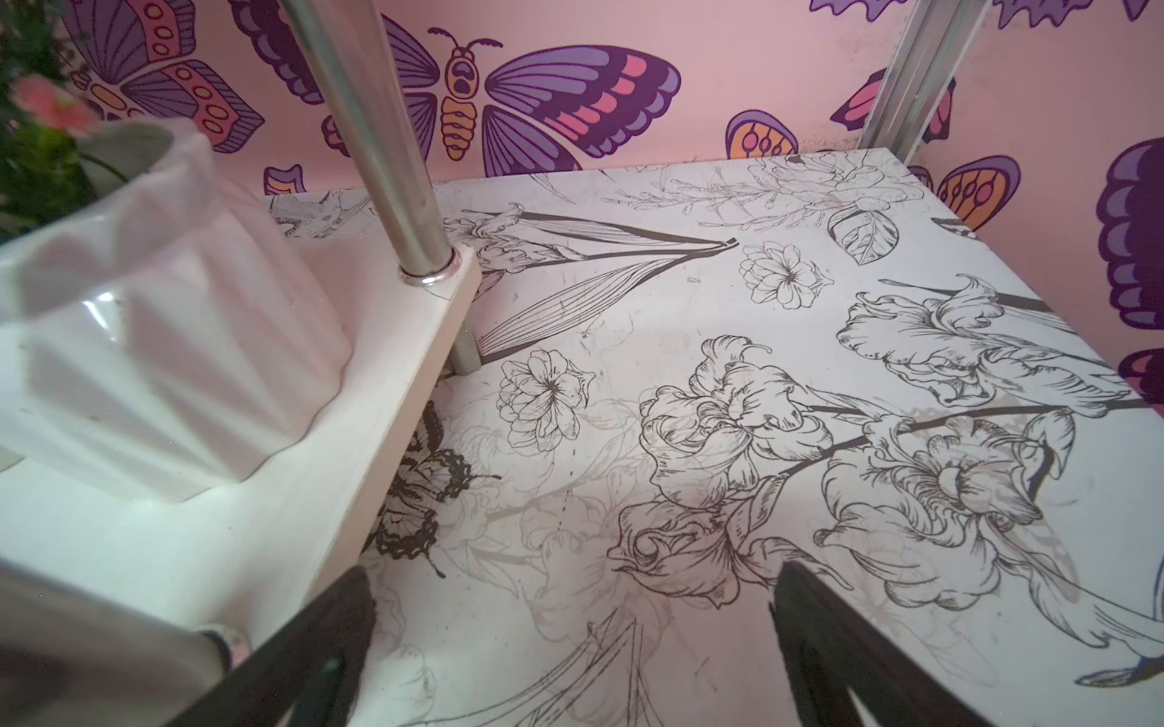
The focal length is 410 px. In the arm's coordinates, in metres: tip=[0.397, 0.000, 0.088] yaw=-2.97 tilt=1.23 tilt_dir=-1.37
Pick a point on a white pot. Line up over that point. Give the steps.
White pot: at (176, 349)
Going straight down, the gripper lands at: (589, 659)
Offset right in the picture ≈ -0.101 m
Offset up in the picture ≈ 0.044 m
Picture right, in the arm's axes = (cos(yaw), sin(yaw)) = (cos(-2.97), sin(-2.97)) = (-0.985, -0.171)
Picture up, in the arm's axes = (-sin(yaw), cos(yaw)) = (0.171, -0.985)
Move = offset right × picture right + offset up × picture up = -0.101 × (-0.985, -0.171) + 0.044 × (0.171, -0.985) = (0.107, -0.026) m
Target = tip + move = (0.397, 0.000) + (0.107, -0.026) = (0.504, -0.026) m
Length of the move = √(0.107² + (-0.026)²) = 0.110 m
Already lined up (within 0.02 m)? 0.110 ≥ 0.02, so no
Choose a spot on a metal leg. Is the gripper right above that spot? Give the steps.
Metal leg: at (462, 357)
Going straight down, the gripper lands at: (589, 659)
Offset right in the picture ≈ -0.069 m
Offset up in the picture ≈ 0.133 m
Picture right, in the arm's axes = (cos(yaw), sin(yaw)) = (cos(-2.97), sin(-2.97)) = (-0.985, -0.171)
Picture up, in the arm's axes = (-sin(yaw), cos(yaw)) = (0.171, -0.985)
Move = offset right × picture right + offset up × picture up = -0.069 × (-0.985, -0.171) + 0.133 × (0.171, -0.985) = (0.091, -0.119) m
Target = tip + move = (0.397, 0.000) + (0.091, -0.119) = (0.488, -0.119) m
Length of the move = √(0.091² + (-0.119)²) = 0.150 m
Lined up (within 0.02 m)? 0.150 ≥ 0.02, so no
